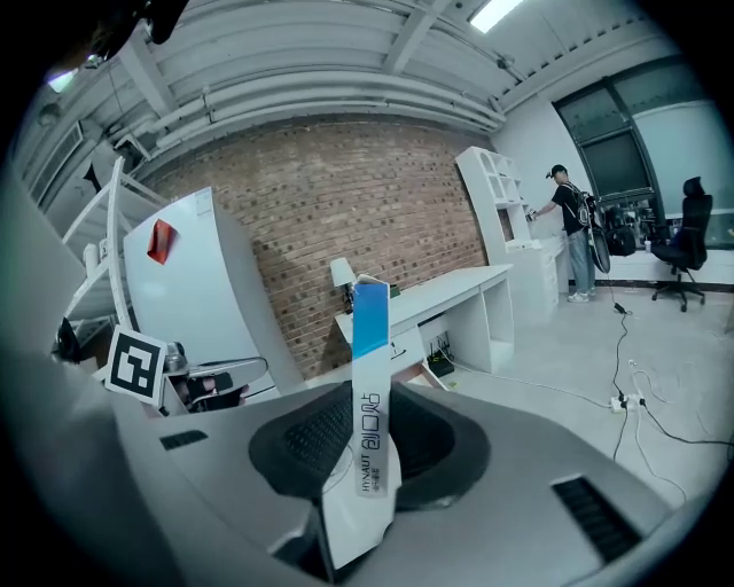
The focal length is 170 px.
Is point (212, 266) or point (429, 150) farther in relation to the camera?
point (429, 150)

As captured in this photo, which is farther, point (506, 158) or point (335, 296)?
point (506, 158)

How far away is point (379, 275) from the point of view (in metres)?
1.483

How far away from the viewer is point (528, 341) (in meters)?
1.305

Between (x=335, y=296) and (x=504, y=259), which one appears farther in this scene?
(x=504, y=259)

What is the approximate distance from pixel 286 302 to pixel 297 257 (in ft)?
1.161

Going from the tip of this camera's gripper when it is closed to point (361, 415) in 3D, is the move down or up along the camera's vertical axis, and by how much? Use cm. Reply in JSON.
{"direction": "down", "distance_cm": 2.2}

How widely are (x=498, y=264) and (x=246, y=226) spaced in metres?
2.554

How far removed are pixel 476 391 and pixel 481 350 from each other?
12.88 inches

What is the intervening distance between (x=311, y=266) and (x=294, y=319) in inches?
16.90

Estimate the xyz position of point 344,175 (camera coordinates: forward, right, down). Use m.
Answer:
(1.346, -0.251, -1.059)

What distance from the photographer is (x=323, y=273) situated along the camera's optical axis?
1.324m

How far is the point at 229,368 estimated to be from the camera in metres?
0.172

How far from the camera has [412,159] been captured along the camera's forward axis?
157.7cm

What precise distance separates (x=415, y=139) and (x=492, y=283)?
1859mm

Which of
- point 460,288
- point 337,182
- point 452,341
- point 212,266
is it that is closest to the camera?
point 212,266

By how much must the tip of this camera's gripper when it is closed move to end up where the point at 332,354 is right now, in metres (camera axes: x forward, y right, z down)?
(1.252, -0.329, 0.439)

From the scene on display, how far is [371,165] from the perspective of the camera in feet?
4.668

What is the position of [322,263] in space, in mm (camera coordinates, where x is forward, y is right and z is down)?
(1319, -394, -253)

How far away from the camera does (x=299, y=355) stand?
1.271 m

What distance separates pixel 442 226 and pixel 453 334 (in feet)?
3.691

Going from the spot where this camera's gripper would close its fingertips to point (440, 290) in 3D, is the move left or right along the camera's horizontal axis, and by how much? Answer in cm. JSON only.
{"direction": "right", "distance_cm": 47.1}

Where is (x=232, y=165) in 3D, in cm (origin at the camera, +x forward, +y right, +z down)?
(101.0, -118.5, -109.3)

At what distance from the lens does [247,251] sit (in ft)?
3.058

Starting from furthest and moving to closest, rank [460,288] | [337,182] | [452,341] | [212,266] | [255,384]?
[452,341] → [337,182] → [460,288] → [255,384] → [212,266]

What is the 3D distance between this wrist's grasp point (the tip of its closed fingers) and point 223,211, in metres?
1.029

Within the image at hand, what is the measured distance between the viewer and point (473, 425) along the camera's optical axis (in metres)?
0.051
